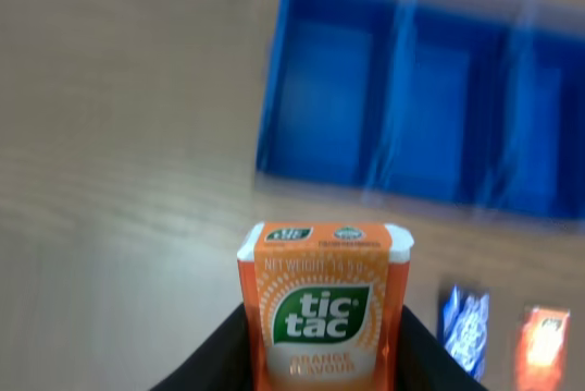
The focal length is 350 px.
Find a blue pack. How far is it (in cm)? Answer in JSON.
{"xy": [467, 325], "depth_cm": 31.9}
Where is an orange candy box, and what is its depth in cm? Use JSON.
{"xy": [326, 304], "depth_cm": 6.7}
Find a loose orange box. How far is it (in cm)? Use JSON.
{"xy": [543, 346], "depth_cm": 34.4}
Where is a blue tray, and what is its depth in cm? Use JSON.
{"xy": [395, 129], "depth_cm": 25.8}
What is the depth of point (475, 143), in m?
0.328
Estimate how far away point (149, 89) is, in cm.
32.6
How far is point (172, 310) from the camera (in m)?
0.303
